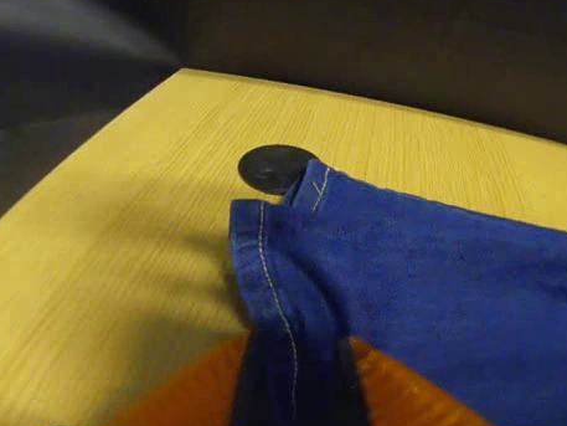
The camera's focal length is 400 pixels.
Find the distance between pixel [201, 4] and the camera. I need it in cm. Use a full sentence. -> Measured from the camera, pixel [201, 4] is 25.0cm away.
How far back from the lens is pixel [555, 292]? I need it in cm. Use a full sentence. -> The z-distance from the camera to pixel [555, 292] is 18.2cm.
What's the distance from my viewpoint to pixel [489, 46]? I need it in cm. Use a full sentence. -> From the viewpoint of this photo, pixel [489, 46] is 22.7cm away.
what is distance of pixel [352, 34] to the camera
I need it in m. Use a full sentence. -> Measured from the camera, pixel [352, 34] is 0.252m away.
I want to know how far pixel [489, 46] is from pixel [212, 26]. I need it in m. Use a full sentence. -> Measured in 3D, the distance from pixel [489, 46] to pixel [212, 26] is 0.207m.
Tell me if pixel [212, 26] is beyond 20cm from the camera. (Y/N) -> Y
